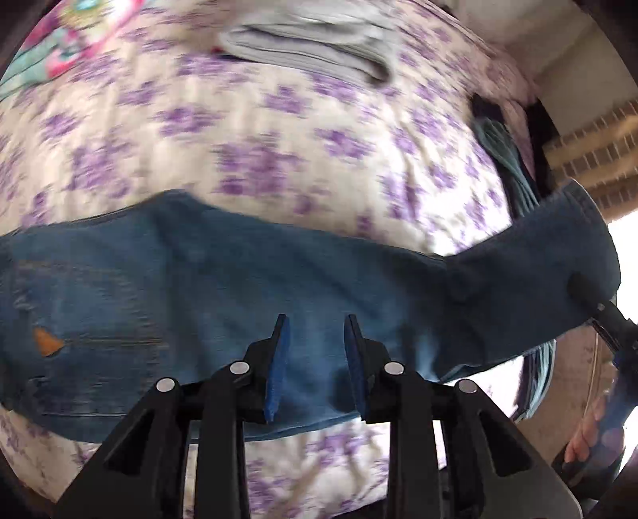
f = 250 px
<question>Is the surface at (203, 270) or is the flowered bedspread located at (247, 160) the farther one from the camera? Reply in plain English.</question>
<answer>My answer is the flowered bedspread located at (247, 160).</answer>
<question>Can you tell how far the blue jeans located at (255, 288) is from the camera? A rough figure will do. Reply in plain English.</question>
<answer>Estimated at 16 cm.</answer>
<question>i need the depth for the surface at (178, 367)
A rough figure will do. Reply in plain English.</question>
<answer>It's about 13 cm away.</answer>
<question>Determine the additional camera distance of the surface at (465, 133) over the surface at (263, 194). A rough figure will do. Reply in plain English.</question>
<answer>Around 16 cm deeper.</answer>
